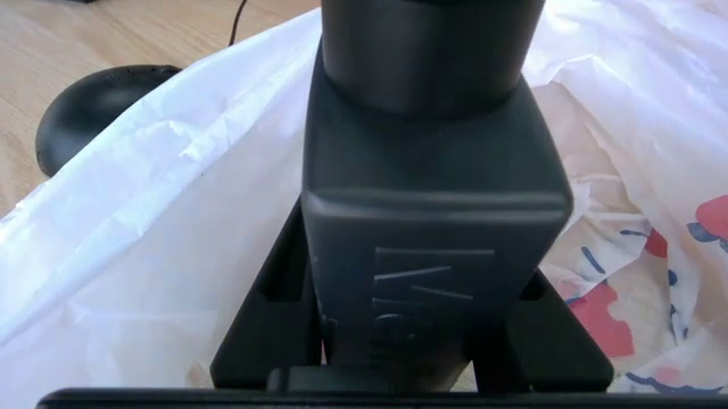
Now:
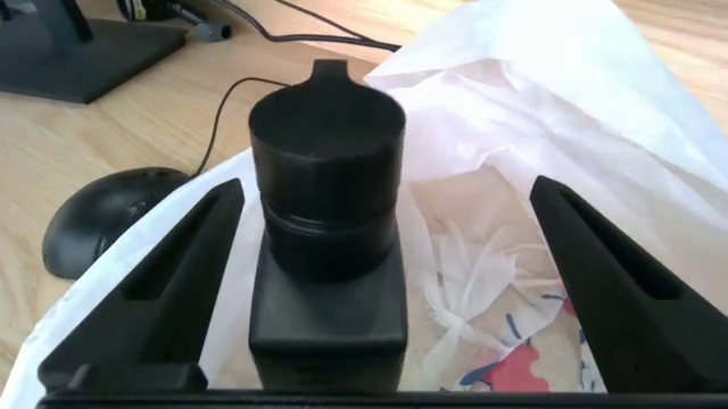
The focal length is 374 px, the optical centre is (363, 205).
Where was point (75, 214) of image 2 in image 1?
[72, 107]
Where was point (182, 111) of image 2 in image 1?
[195, 17]
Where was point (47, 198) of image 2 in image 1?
[42, 97]
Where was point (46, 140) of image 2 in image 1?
[40, 37]
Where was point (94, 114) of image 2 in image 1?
[95, 14]
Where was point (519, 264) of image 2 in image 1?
[592, 194]
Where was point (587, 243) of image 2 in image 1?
on the gripper
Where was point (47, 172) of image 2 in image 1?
[41, 70]
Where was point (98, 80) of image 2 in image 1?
out of view
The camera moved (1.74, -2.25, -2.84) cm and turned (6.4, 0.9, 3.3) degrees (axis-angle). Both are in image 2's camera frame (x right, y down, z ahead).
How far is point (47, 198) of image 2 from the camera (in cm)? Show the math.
Match in image 1: (42, 97)
Lens distortion: small
Corrected for the turn = (42, 97) rotated by (-6.4, -0.9, -3.3) degrees = (35, 158)
Parallax in y = 158 - 198 = -40 px
Pixels from centre = 158 - 205 = -47 px
Depth = (focal length * move down - pixels from centre * move ahead) / parallax = (374 * (-2.25) - (-47) * (-2.84)) / (-40) = (-841.5 - 133.48) / (-40) = -974.98 / (-40) = 24.4 cm
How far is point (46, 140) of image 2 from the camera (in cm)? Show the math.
Match in image 1: (40, 37)
Lens distortion: small
Corrected for the turn = (40, 37) rotated by (-6.4, -0.9, -3.3) degrees = (35, 101)
Parallax in y = 101 - 140 = -39 px
Pixels from centre = 101 - 205 = -104 px
Depth = (focal length * move down - pixels from centre * move ahead) / parallax = (374 * (-2.25) - (-104) * (-2.84)) / (-39) = (-841.5 - 295.36) / (-39) = -1136.86 / (-39) = 29.2 cm
